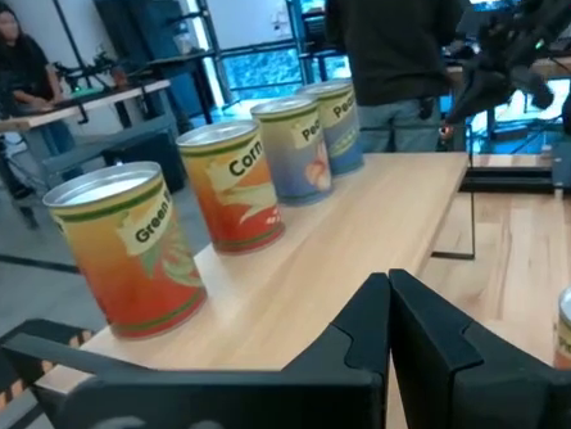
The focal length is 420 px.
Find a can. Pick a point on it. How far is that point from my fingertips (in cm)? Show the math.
Where the fingertips would meet: at (385, 288), depth ≈ 11.0 cm
Can: at (109, 206), depth ≈ 23.2 cm
Ahead = object depth - fingertip depth = 23.2 - 11.0 = 12.2 cm
Right of the fingertips ≈ -14.3 cm
Down from the fingertips ≈ -2.4 cm
Distance = √(ahead² + right² + down²) = √(12.2² + (-14.3)² + (-2.4)²) = 18.9 cm
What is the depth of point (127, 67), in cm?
341.4
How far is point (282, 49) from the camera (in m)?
4.577
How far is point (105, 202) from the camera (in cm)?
23.1
